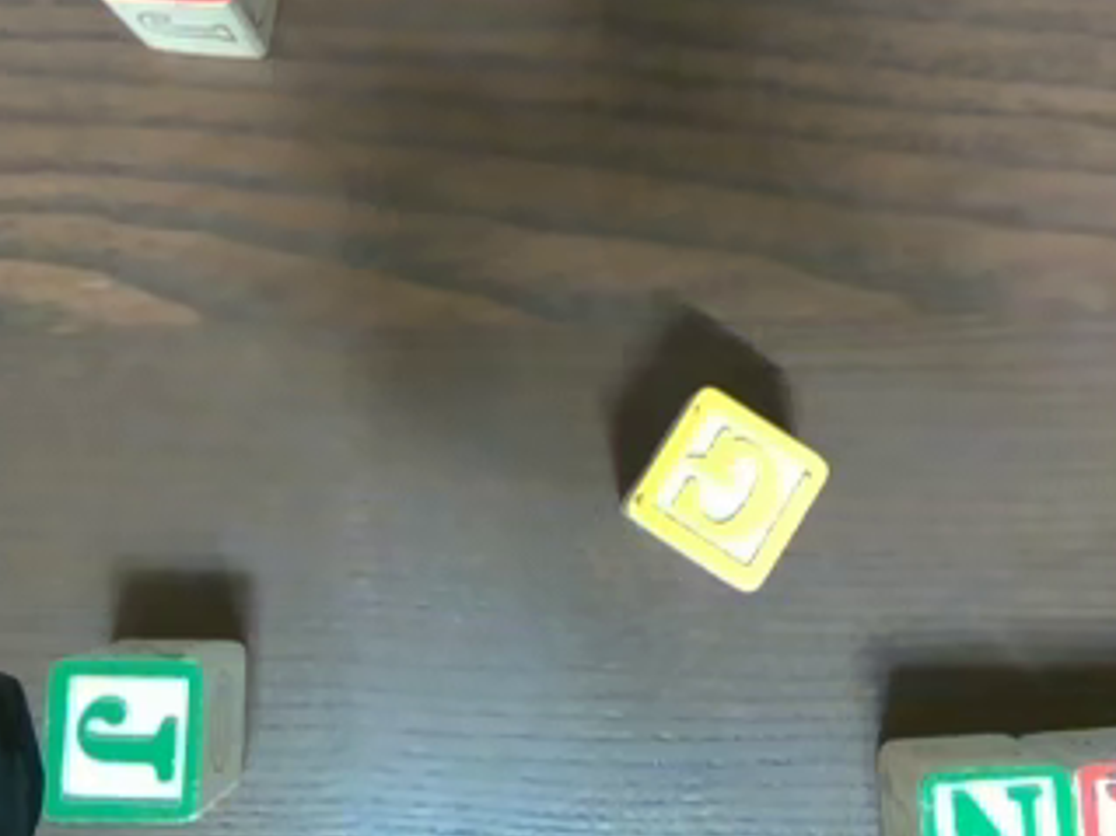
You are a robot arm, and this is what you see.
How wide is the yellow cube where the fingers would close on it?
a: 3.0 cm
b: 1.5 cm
a

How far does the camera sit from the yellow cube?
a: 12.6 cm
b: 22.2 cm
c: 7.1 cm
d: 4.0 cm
b

